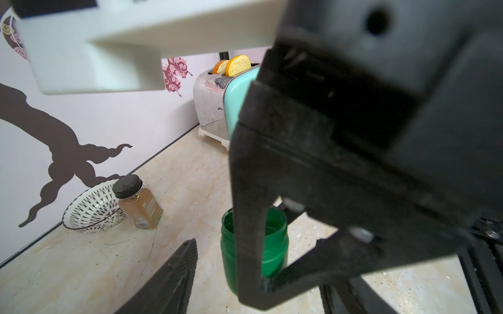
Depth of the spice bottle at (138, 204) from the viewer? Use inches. I'd say 12.4 in.
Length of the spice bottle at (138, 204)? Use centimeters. It measures roughly 11.0 cm.
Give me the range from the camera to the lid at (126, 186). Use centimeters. Its depth is about 30.6 cm.
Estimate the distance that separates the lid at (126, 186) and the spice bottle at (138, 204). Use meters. Around 0.036 m, point to point.
